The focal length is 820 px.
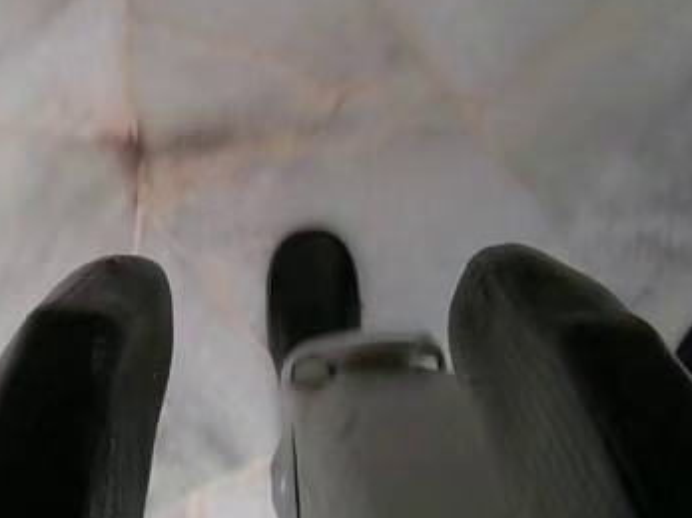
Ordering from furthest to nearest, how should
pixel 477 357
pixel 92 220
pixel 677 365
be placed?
pixel 92 220 > pixel 477 357 > pixel 677 365

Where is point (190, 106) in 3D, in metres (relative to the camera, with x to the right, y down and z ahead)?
(-0.125, -0.121, 0.634)

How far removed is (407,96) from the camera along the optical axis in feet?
2.12

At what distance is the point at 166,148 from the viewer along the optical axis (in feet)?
2.08

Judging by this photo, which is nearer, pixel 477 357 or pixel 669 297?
pixel 477 357

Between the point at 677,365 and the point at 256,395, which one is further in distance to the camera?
the point at 256,395

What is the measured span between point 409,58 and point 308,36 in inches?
3.23

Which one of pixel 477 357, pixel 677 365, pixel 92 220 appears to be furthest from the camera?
pixel 92 220

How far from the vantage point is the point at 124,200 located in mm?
636

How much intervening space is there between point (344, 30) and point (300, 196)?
13.5cm

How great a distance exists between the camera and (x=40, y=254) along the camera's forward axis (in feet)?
2.08

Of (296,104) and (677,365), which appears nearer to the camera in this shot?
(677,365)

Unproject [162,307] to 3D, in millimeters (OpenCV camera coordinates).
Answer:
(-23, 6, 98)

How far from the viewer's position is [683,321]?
0.68m

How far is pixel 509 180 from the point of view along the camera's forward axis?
0.66 m

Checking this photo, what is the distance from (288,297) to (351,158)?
0.400 feet

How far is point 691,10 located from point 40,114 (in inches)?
20.55

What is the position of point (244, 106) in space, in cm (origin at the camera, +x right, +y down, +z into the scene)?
(-8.2, -12.1, 63.7)

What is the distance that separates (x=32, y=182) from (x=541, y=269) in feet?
1.99

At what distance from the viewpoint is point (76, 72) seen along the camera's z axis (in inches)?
24.64

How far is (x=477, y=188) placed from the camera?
656 millimetres

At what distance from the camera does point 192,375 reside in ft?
2.13

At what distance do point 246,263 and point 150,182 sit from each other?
101 mm
